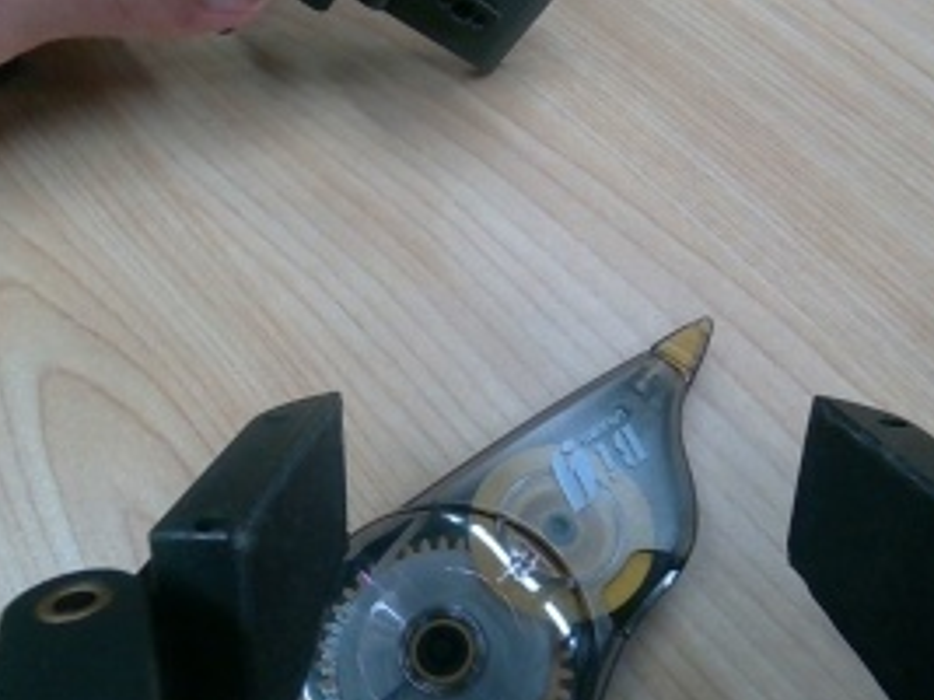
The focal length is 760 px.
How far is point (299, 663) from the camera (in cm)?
8.2
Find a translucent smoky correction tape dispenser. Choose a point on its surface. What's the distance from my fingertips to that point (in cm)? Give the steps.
Where the fingertips would meet: pixel (555, 459), depth ≈ 11.2 cm
Translucent smoky correction tape dispenser: pixel (505, 582), depth ≈ 12.2 cm
Ahead = object depth − fingertip depth = 12.2 − 11.2 = 1.0 cm
Right of the fingertips ≈ -0.7 cm
Down from the fingertips ≈ 2.0 cm
Total distance = √(ahead² + right² + down²) = √(1.0² + (-0.7)² + 2.0²) = 2.3 cm
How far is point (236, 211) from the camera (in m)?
0.176
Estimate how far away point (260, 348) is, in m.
0.158
